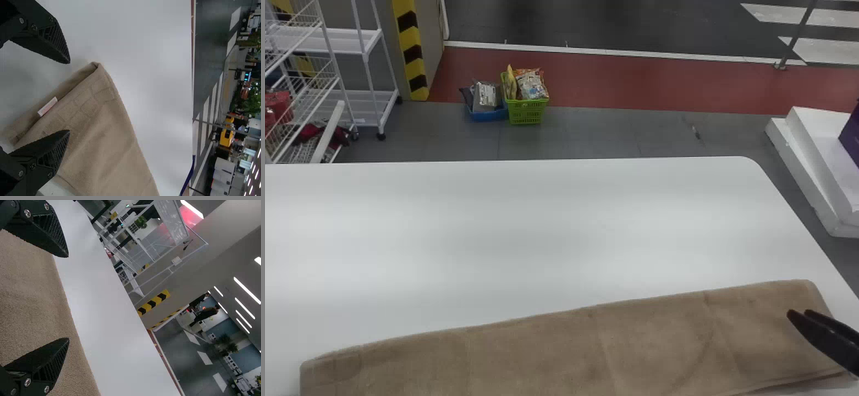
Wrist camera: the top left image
Distance of the small white tag located at 47,106 relative to the spot at 156,66, in cm? Answer in JSON.
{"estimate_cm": 28.8}
Distance of the spot at 124,10 relative to the spot at 31,129, in cm? Answer in JSON.
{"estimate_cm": 24.5}
Distance of the spot at 76,105 relative to the spot at 196,35, in cm? Answer in JSON.
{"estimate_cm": 336.4}
